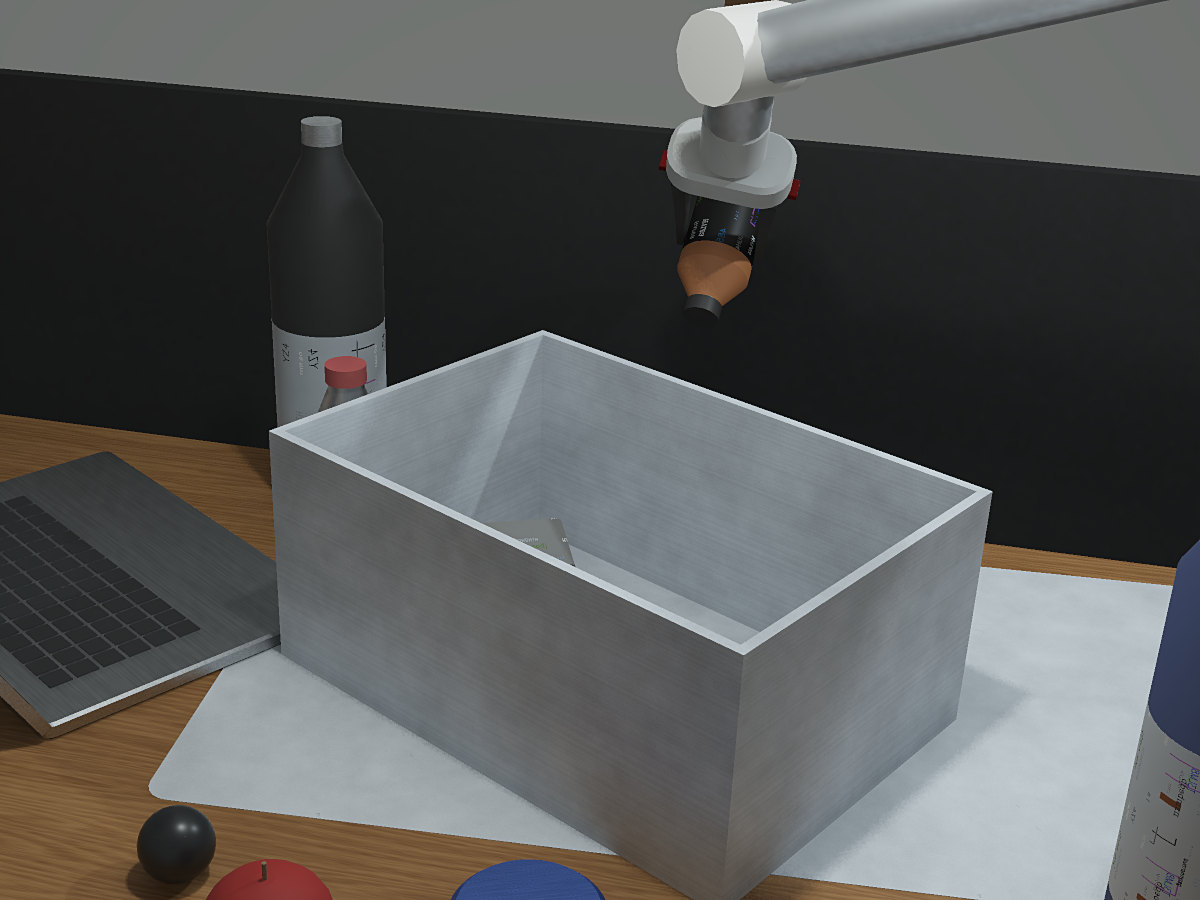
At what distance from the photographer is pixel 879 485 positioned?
40.96 inches

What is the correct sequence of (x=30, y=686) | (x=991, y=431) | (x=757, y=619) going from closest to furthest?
(x=30, y=686), (x=757, y=619), (x=991, y=431)

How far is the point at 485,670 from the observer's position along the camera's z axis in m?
0.96

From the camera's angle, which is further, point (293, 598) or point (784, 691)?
point (293, 598)

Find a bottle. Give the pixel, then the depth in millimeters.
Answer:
[324,274], 1202 millimeters

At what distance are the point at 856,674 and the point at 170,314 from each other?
3.125ft

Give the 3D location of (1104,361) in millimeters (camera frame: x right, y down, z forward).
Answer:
(454, -80, 1442)

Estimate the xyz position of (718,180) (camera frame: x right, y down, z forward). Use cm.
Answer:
(9.0, -20.5, 121.7)

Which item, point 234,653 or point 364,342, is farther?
point 364,342

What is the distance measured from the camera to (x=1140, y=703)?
1.09m

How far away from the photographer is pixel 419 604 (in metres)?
0.98

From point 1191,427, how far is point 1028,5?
0.60 metres

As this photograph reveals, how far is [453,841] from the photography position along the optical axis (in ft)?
3.07

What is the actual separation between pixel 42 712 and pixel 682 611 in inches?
17.52

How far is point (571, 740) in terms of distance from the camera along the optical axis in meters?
0.93

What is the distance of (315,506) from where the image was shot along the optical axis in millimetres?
1025

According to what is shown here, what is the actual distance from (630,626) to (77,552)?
1.733 ft

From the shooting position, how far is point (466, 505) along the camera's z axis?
47.16 inches
